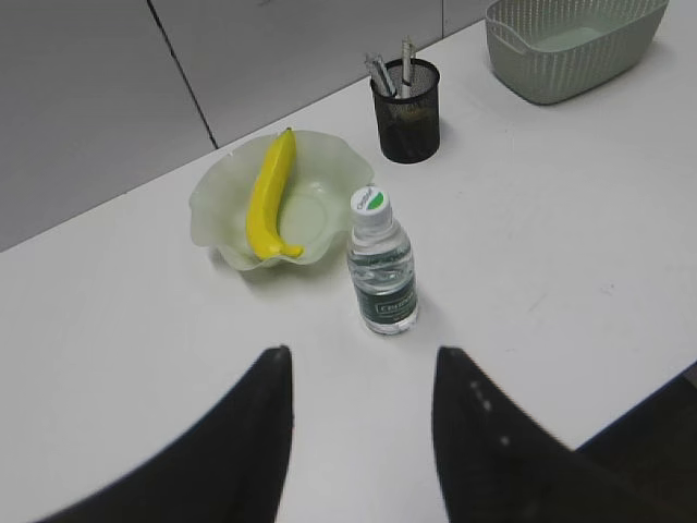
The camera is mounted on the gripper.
### Of the two, the spot at pixel (x=554, y=453) and the spot at pixel (x=89, y=194), which one is farther back?
The spot at pixel (x=89, y=194).

### Compute the norm of the vector from the spot at pixel (x=638, y=449) to the spot at pixel (x=554, y=453).
~1200 millimetres.

### hey which is further back, the spot at pixel (x=549, y=189) or the spot at pixel (x=638, y=449)
The spot at pixel (x=638, y=449).

### In terms of distance to the camera, which is greater: the spot at pixel (x=58, y=457) or the spot at pixel (x=384, y=211)?
The spot at pixel (x=58, y=457).

### Can you tell if the spot at pixel (x=667, y=360) is more than 300 millimetres away from the camera? (yes/no)
Yes.

### How far is the spot at pixel (x=667, y=360) away from the spot at pixel (x=58, y=457)?
~573 millimetres.

### Could you tell me how far apart the spot at pixel (x=549, y=189) and the spot at pixel (x=89, y=194) really are?
~586 millimetres.

